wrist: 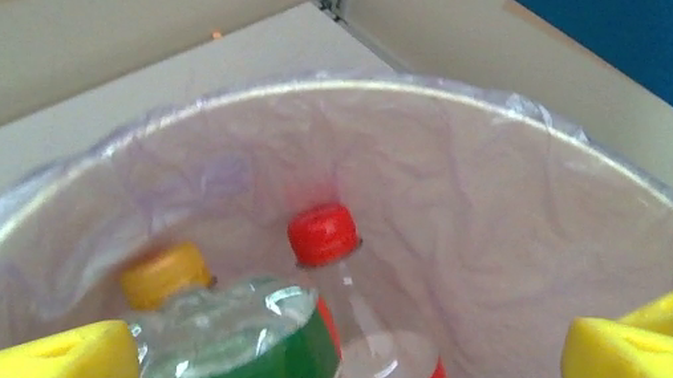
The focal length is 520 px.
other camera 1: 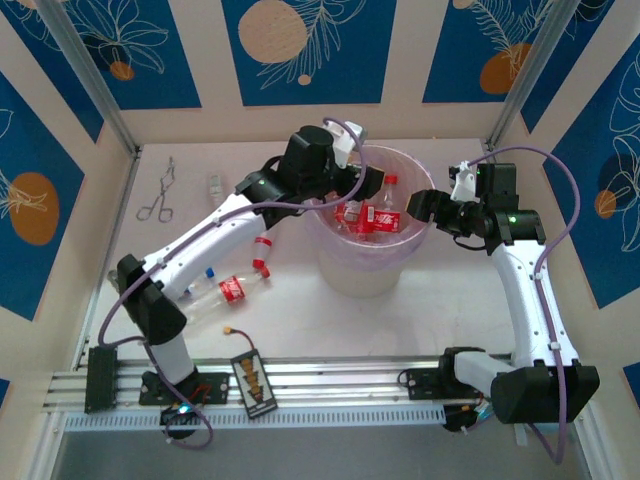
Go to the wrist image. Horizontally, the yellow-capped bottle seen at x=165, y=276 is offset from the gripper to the left.
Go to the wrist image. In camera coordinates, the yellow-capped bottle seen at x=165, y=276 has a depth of 192 mm.
